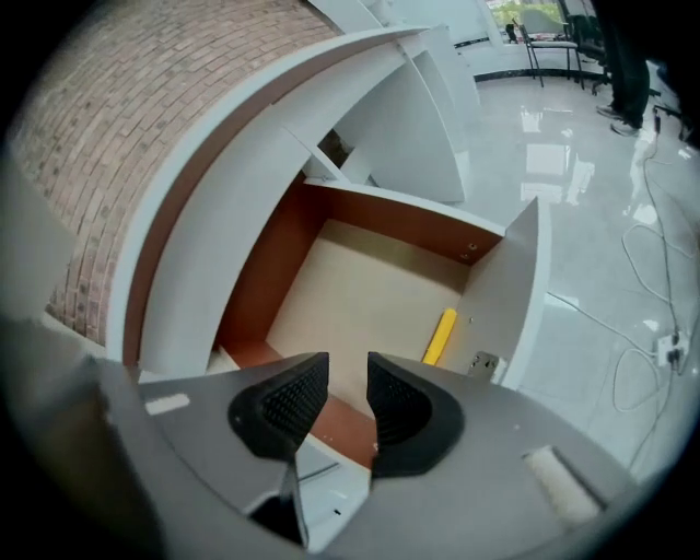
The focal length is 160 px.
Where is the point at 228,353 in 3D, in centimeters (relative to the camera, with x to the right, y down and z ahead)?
(-17.8, 11.3, 19.3)

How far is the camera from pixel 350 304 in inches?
10.45

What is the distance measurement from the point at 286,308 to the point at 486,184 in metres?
1.03

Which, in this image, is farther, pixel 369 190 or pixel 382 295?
pixel 382 295

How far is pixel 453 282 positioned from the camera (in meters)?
0.23

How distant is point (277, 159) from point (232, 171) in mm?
51

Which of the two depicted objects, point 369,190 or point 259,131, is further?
point 369,190

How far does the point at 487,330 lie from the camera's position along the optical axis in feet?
0.40

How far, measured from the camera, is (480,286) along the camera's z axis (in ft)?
0.55

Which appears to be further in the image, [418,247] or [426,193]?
[426,193]

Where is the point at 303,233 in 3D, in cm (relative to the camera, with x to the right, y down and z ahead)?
(-8.4, -7.4, 28.1)

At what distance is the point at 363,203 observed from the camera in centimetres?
21.7

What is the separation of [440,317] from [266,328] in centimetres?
30.0

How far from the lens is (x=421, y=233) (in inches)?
8.53

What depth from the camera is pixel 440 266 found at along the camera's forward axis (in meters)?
0.24

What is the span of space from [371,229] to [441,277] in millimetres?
140

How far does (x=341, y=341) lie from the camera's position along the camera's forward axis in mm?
253

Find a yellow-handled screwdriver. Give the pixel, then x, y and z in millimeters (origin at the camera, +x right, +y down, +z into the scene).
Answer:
(442, 334), at (126, 81, 205)
